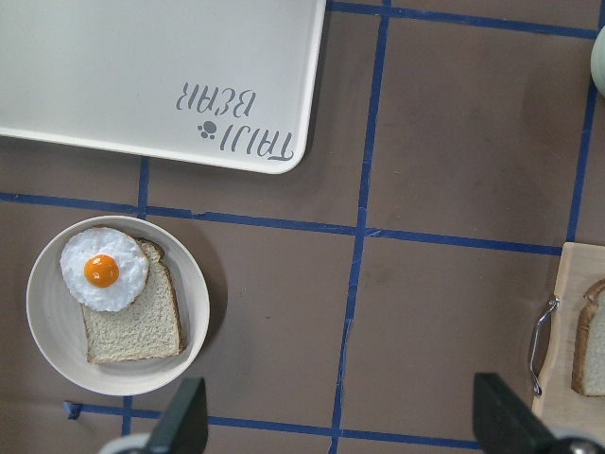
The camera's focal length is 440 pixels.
Q: how far away is point (98,292) from the camera in this shot
A: Looking through the camera, point (98,292) is about 46.7 cm away.
Q: Where along the depth axis is point (384,214), counting from the camera?
A: The z-distance from the camera to point (384,214) is 49.1 cm.
Q: From this vantage point, how far off is point (583,34)?
A: The depth of point (583,34) is 47.0 cm.
Q: How far back from the lens is point (269,24)?
A: Looking through the camera, point (269,24) is about 46.7 cm away.
Q: Point (198,362) is how far from the camera?
A: The depth of point (198,362) is 50.6 cm.
Q: Are the camera and point (260,396) separated by more than 20 cm?
A: Yes.
